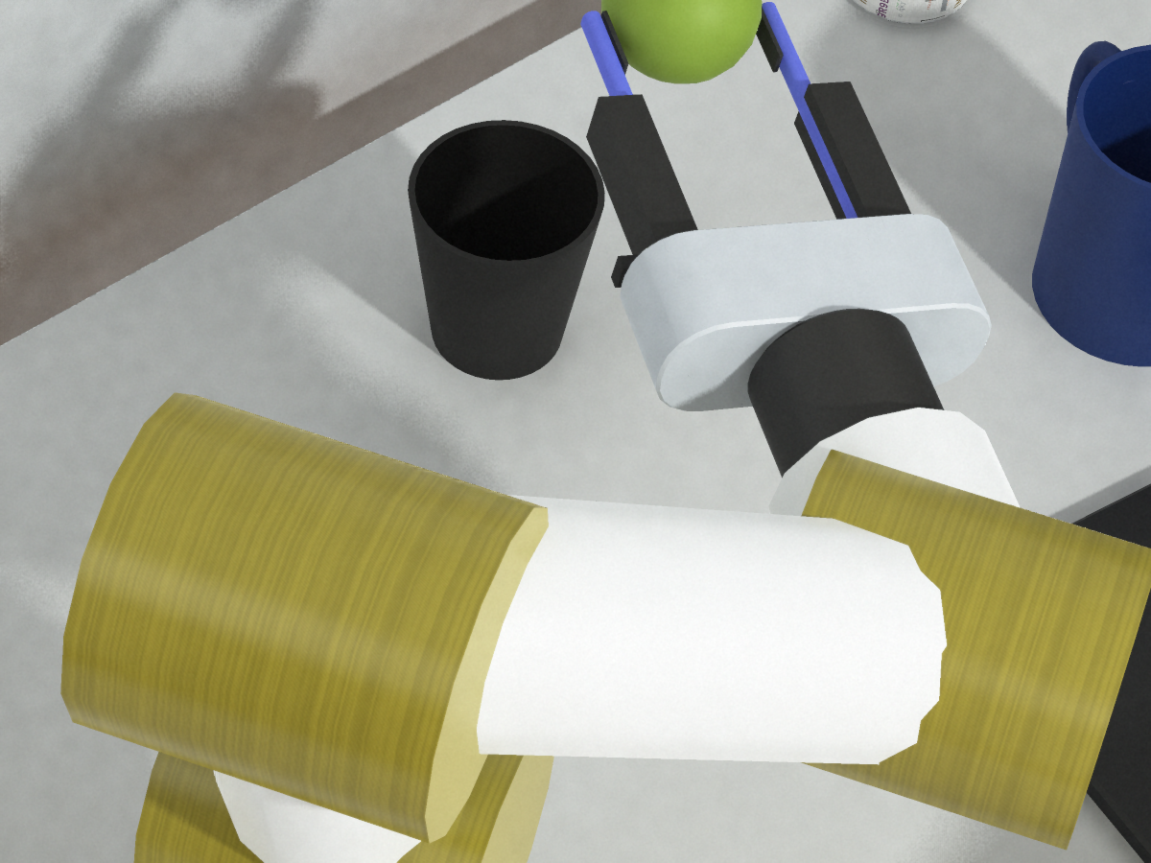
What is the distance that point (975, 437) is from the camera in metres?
1.140

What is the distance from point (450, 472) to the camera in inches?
57.45

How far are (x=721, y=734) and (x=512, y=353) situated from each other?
457 mm

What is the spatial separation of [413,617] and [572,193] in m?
0.552

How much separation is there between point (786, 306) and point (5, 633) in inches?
15.72

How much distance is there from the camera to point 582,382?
149.5 centimetres

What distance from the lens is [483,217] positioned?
149.8 cm

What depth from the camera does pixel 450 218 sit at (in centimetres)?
148.7

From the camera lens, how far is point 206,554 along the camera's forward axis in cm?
95.3

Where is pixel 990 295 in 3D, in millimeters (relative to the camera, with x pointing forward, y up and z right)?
(1542, 62, 189)

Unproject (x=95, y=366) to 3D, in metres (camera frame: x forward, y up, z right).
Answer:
(1.483, 0.028, -0.210)

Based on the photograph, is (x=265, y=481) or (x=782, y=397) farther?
(x=782, y=397)

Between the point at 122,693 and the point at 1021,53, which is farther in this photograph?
the point at 1021,53

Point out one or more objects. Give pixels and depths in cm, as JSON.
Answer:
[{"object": "cup", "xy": [506, 218], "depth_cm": 150.0}]

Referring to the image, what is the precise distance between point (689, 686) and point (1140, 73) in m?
0.571

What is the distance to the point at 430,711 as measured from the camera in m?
0.941

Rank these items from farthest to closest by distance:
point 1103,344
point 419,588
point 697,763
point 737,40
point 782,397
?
point 1103,344 > point 697,763 > point 737,40 > point 782,397 > point 419,588

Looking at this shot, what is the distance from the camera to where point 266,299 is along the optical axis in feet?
4.965
